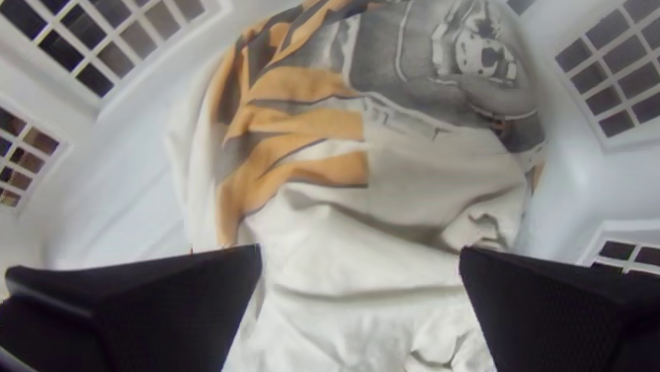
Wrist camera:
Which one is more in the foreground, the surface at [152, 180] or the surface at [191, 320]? the surface at [191, 320]
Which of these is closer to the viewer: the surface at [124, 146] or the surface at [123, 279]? the surface at [123, 279]
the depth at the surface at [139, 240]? 212 millimetres
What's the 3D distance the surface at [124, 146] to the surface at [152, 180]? 35 millimetres
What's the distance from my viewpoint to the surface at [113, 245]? 211 millimetres
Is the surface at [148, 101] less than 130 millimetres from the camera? no
